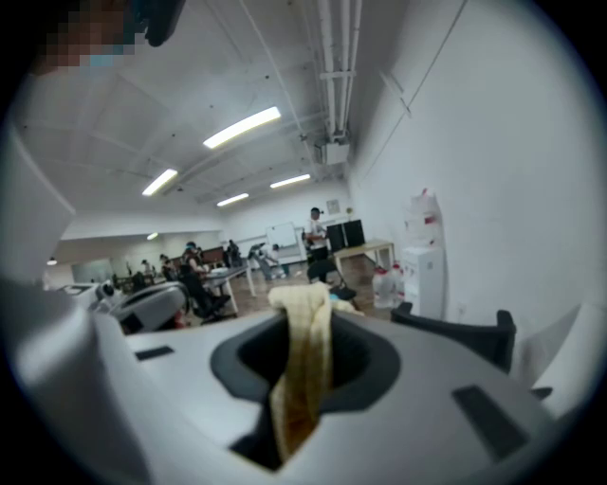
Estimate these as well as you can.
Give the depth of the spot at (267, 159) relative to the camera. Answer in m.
I'd estimate 3.64 metres.
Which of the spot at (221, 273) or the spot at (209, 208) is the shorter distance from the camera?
The closer one is the spot at (221, 273).
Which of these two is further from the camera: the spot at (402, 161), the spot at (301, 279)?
The spot at (301, 279), it's more distant.
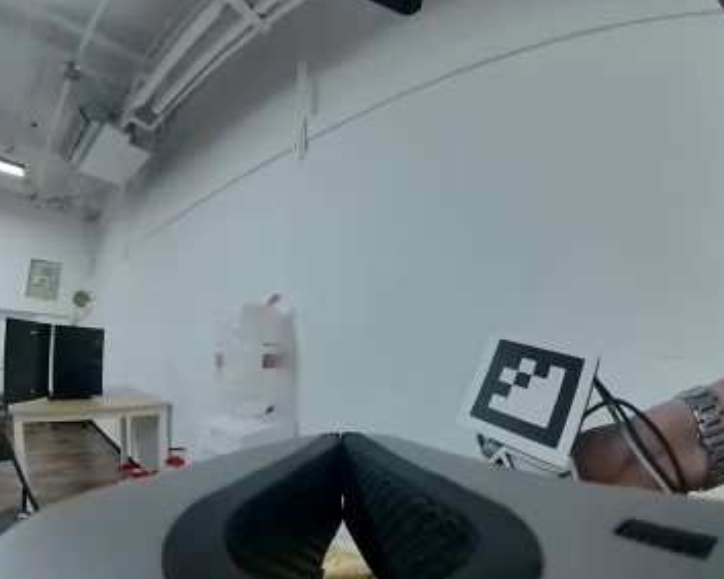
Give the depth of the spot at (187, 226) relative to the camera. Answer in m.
I'd estimate 1.97 metres.
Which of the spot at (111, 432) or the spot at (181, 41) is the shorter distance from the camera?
The closer one is the spot at (181, 41).
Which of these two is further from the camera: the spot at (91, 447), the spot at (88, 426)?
The spot at (88, 426), it's more distant.
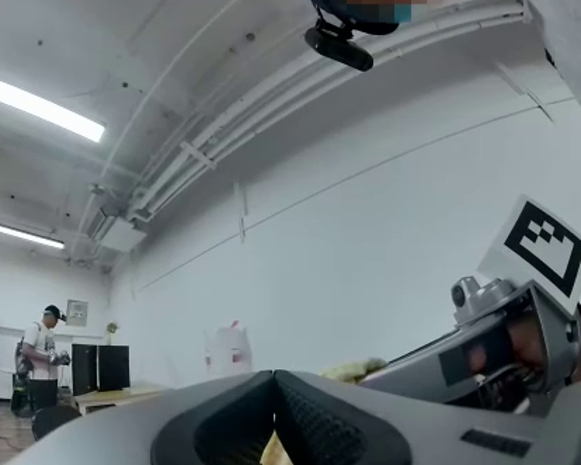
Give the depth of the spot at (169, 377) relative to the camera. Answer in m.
I'd estimate 1.78 metres.
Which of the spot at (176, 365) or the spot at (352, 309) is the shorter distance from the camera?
The closer one is the spot at (352, 309).
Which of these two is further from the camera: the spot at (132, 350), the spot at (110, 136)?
The spot at (132, 350), it's more distant.
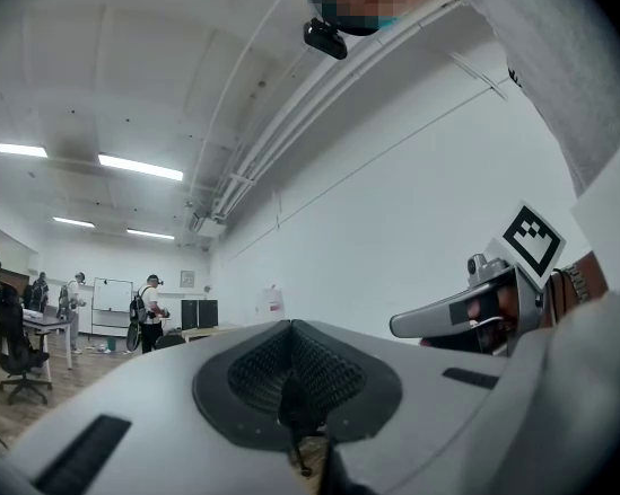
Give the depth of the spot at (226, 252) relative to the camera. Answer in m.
I'd estimate 3.79 metres.
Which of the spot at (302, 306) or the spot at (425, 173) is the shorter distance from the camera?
The closer one is the spot at (425, 173).
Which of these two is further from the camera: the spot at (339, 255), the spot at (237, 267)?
The spot at (237, 267), it's more distant.
